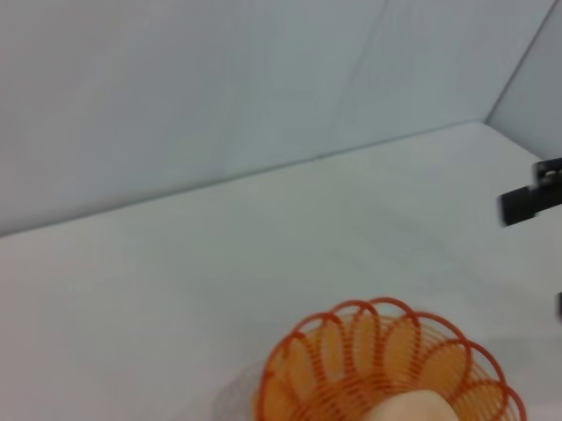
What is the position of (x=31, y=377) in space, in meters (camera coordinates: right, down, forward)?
(-0.131, 0.088, 0.370)

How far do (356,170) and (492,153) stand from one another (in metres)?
0.255

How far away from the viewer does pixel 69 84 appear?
1.363 feet

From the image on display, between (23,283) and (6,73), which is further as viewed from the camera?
(23,283)

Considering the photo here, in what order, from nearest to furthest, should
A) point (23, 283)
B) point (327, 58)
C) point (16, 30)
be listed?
point (16, 30) → point (23, 283) → point (327, 58)

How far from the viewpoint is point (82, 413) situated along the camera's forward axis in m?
0.363

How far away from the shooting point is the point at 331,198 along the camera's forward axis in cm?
64.6

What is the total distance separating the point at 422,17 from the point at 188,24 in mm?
276

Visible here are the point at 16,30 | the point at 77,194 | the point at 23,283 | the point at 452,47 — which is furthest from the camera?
the point at 452,47

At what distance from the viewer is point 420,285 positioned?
0.581 metres

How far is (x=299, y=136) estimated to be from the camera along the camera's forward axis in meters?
0.638

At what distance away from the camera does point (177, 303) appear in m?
0.456

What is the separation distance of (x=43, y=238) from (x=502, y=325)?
363 mm

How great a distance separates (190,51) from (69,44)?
9.3 cm

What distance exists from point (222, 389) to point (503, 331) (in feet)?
0.875

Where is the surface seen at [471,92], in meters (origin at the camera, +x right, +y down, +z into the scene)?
(0.225, -0.139, 0.843)

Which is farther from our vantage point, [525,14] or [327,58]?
[525,14]

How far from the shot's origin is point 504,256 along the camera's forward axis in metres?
0.674

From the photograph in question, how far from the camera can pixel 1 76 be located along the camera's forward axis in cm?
38.0

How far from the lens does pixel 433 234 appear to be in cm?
65.9

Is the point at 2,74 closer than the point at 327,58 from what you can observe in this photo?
Yes

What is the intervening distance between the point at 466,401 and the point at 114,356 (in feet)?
0.734

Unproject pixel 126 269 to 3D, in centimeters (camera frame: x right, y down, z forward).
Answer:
(-10.3, 3.9, 46.6)
